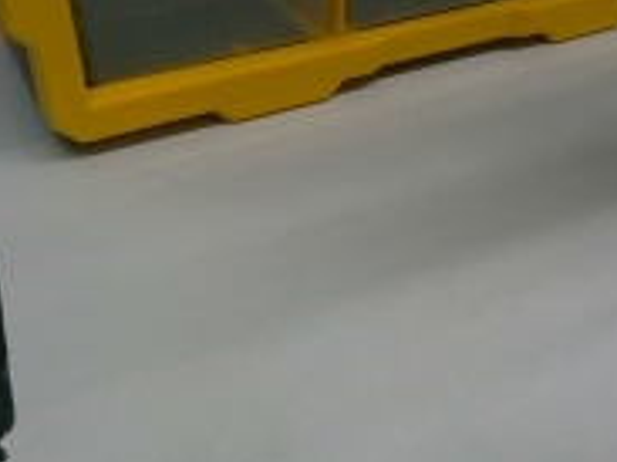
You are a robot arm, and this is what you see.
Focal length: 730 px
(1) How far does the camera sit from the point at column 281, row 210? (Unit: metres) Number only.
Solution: 0.284
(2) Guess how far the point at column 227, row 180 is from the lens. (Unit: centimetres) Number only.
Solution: 30.0
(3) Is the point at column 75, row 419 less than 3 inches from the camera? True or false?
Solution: false
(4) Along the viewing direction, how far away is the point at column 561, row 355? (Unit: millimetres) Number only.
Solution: 229
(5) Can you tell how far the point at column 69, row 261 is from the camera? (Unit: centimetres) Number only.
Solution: 25.9
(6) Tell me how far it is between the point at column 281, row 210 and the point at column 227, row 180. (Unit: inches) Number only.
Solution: 1.2
